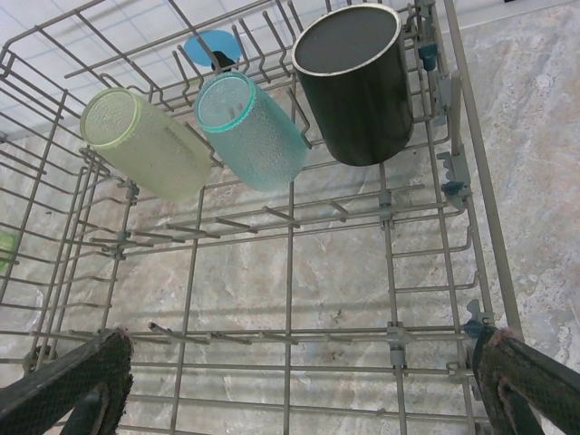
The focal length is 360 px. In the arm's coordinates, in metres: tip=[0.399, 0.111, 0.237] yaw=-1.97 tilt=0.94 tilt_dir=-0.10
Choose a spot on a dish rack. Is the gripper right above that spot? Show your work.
Dish rack: pixel (290, 273)
Going straight down, the gripper lands at: (402, 368)
Offset right in the image ≈ -0.100 m
Offset up in the image ≈ 0.089 m
Image right, in the arm's axes = (cos(yaw), sin(yaw)) = (cos(-1.97), sin(-1.97)) = (-0.389, -0.921)
Image up, in the arm's axes = (-sin(yaw), cos(yaw)) = (0.921, -0.389)
Move = offset right * image right + offset up * image up = -0.100 * (-0.389, -0.921) + 0.089 * (0.921, -0.389) = (0.121, 0.057) m
New position = tip + move = (0.399, 0.111) + (0.121, 0.057) = (0.520, 0.168) m
Length of the move = sqrt(0.121^2 + 0.057^2) = 0.134 m
Lined up (within 0.02 m)? 0.134 >= 0.02, so no
